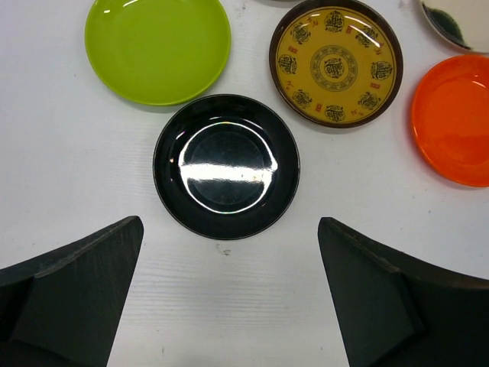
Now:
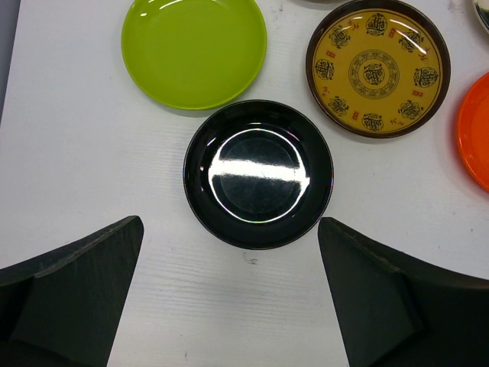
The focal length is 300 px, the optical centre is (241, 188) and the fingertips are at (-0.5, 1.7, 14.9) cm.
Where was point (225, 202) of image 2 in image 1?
[196, 195]
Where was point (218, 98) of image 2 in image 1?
[185, 93]
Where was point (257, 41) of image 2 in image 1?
[221, 38]
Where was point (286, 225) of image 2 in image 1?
[256, 214]
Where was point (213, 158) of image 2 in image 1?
[182, 153]
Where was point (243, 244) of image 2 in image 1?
[216, 235]
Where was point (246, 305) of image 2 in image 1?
[221, 296]
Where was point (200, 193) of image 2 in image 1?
[171, 187]
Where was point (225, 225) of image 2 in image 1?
[198, 218]
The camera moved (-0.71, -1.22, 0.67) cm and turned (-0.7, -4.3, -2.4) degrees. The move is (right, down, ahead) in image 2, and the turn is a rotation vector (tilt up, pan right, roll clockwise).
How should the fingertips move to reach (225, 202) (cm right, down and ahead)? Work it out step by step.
In image 1: (196, 195)
Lens distortion: small
Corrected for the turn = (196, 195) rotated by (0.7, 4.3, 2.4) degrees = (219, 190)
Disparity in y = 190 − 202 = -12 px
Pixels from centre = 190 − 188 = 2 px
Depth = (focal length × move down − pixels from centre × move ahead) / disparity = (300 × (-1.22) − 2 × 0.67) / (-12) = (-366 − 1.34) / (-12) = -367.34 / (-12) = 30.6 cm
Right of the camera = (x − centre x) × depth / focal length = (225 − 241) × 30.6 / 300 = -1.6 cm
Down from the camera = (y − centre y) × depth / focal length = (202 − 188) × 30.6 / 300 = 1.4 cm
From the fingertips = (right, down, depth) − fingertips = (-1.6, 1.4, 30.6) − (-0.5, 1.7, 14.9) = (-1.1, -0.3, 15.7) cm
If I closed now, would that point be between the fingertips? no
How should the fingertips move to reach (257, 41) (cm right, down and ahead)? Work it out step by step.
In image 1: (221, 38)
Lens distortion: small
Corrected for the turn = (221, 38) rotated by (0.7, 4.3, 2.4) degrees = (250, 33)
Disparity in y = 33 − 41 = -8 px, too small to triangulate
Estimated depth ≈ 31.6 cm
Right of the camera = (x − centre x) × depth / focal length = (257 − 241) × 31.6 / 300 = 1.7 cm
Down from the camera = (y − centre y) × depth / focal length = (41 − 188) × 31.6 / 300 = -15.5 cm
From the fingertips = (right, down, depth) − fingertips = (1.7, -15.5, 31.6) − (-0.5, 1.7, 14.9) = (2.2, -17.2, 16.7) cm
If I closed now, would that point be between the fingertips? no
